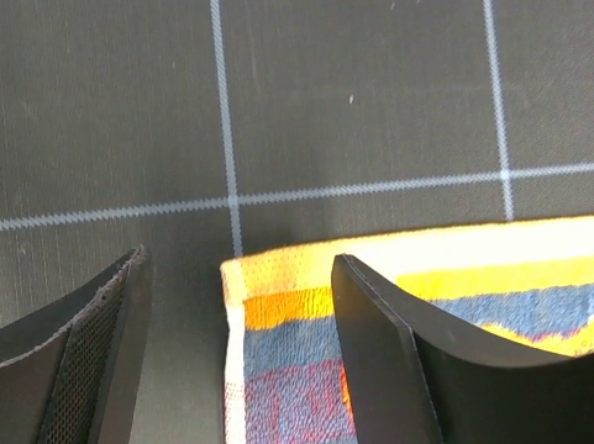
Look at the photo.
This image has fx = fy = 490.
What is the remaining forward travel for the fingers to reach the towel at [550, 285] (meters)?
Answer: Looks like 0.009 m.
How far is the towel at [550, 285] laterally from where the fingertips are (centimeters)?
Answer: 11.5 cm to the right or so.
